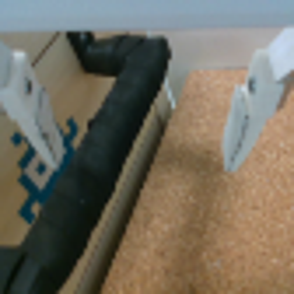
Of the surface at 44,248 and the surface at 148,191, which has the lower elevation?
The surface at 148,191.

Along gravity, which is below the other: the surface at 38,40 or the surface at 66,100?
The surface at 66,100.

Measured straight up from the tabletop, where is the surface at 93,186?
~15 cm.

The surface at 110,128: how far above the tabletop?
~16 cm.

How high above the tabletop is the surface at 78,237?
~15 cm.

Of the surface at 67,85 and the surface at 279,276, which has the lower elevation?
The surface at 279,276.

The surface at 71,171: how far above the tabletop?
~16 cm.

